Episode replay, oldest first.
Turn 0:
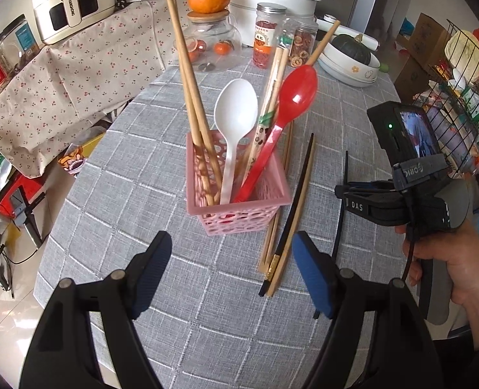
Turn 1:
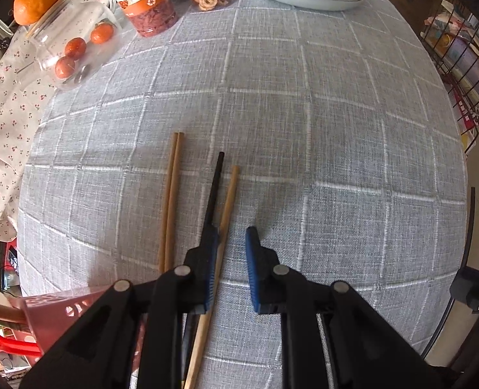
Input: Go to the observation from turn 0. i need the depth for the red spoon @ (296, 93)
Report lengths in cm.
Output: 12.9 centimetres.
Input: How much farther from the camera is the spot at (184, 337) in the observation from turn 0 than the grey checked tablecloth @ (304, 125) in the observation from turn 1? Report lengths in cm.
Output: 4.4 centimetres.
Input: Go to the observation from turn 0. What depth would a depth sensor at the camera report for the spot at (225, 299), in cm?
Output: 20.1 centimetres.
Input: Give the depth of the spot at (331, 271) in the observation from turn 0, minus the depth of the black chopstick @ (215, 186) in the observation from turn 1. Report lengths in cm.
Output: -5.5 centimetres.
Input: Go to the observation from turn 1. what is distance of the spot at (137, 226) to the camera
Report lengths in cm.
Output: 13.6 centimetres.
